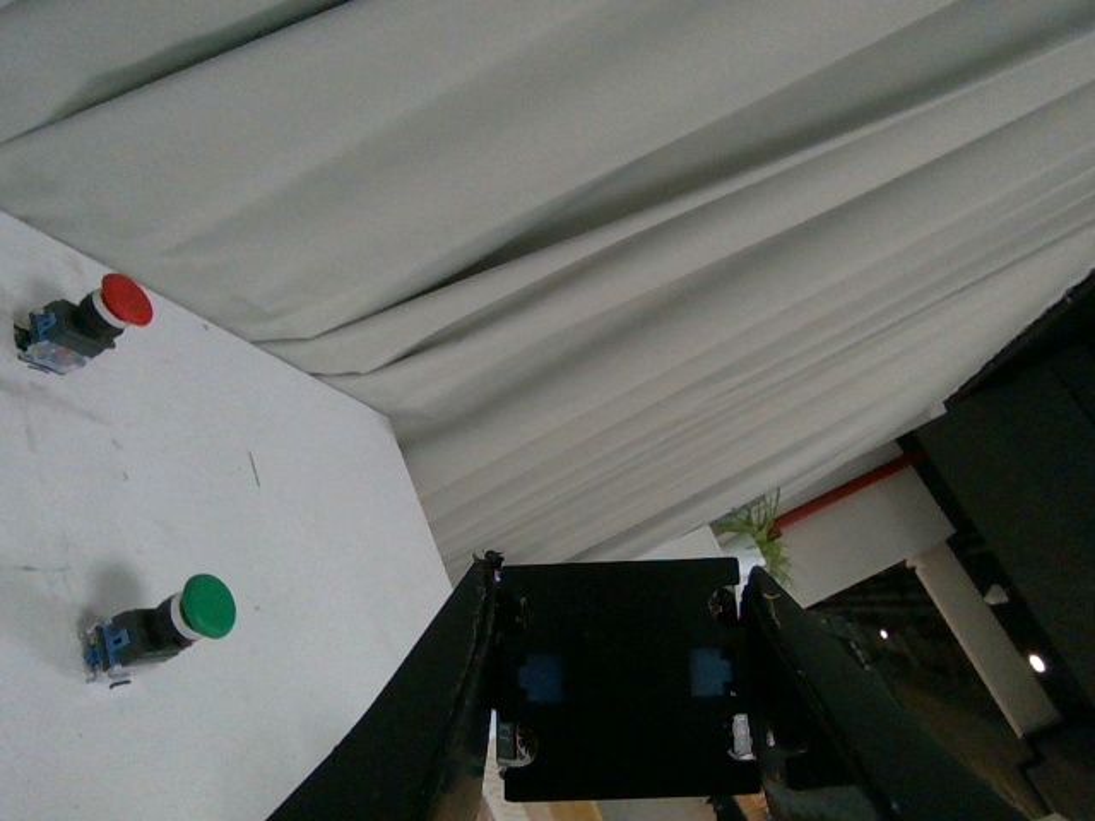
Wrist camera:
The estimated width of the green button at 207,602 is 3cm.
